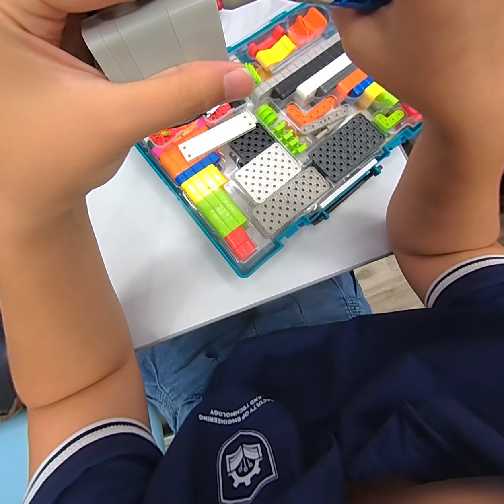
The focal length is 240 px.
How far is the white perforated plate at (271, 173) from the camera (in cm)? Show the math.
Edges: (244, 192), (290, 155)
Physical size: about 7.6 cm
Apparent size = sqrt((290 - 244)^2 + (192 - 155)^2) = 59 px
Depth = focal length * physical size / apparent size = 240 * 7.6 / 59 = 30.9 cm
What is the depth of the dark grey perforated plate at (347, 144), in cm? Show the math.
Edges: (318, 170), (375, 125)
Physical size: about 9.6 cm
Apparent size = sqrt((375 - 318)^2 + (170 - 125)^2) = 73 px
Depth = focal length * physical size / apparent size = 240 * 9.6 / 73 = 31.6 cm
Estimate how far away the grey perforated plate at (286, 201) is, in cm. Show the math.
Edges: (258, 224), (321, 174)
Physical size: about 10.1 cm
Apparent size = sqrt((321 - 258)^2 + (224 - 174)^2) = 80 px
Depth = focal length * physical size / apparent size = 240 * 10.1 / 80 = 30.3 cm
